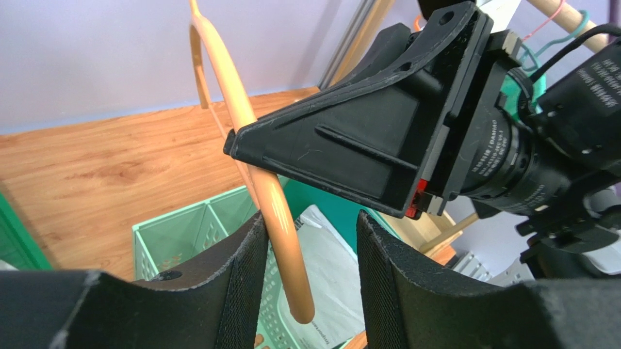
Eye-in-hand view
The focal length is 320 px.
Prompt: What depth would a depth sensor at the camera report for the spot at 564,24, in inches? Digits only.
Response: 20

Prompt: Tell me the distance from the viewpoint to the spot at 268,92. [inches] Digits only.
Response: 39

Prompt: How far off is the spot at 87,179 from whoever took this picture, in inches? Digits only.
Response: 24

Prompt: Distance of the spot at 574,172 from camera < 15 inches? (yes/no)
Response: yes

